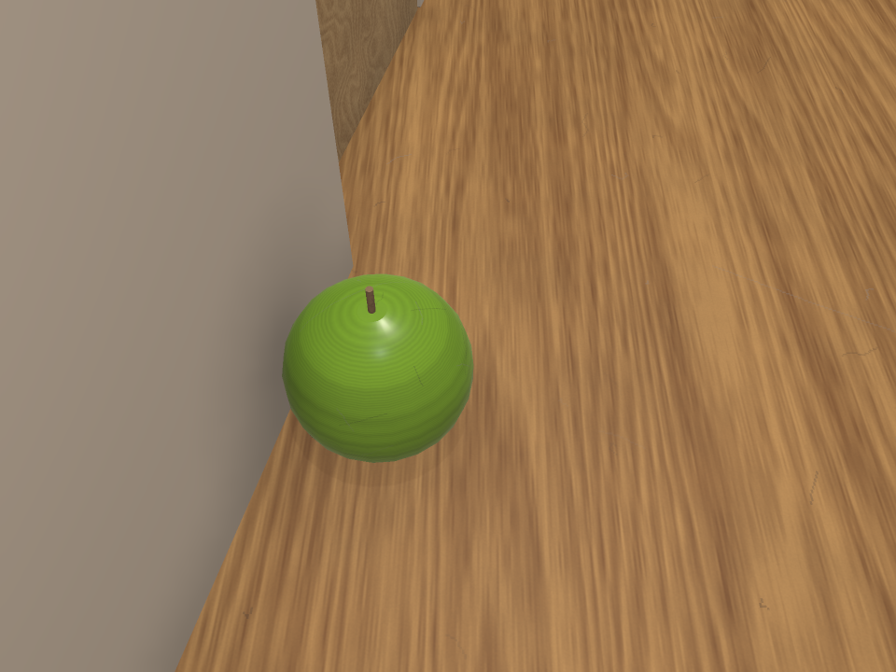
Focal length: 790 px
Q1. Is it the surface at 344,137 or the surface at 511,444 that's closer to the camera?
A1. surface at 511,444

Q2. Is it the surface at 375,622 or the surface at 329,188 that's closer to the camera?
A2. surface at 375,622

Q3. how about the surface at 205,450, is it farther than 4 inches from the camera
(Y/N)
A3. Y

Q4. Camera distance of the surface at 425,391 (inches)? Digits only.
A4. 9.7

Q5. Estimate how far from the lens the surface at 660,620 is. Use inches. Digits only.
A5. 9.8

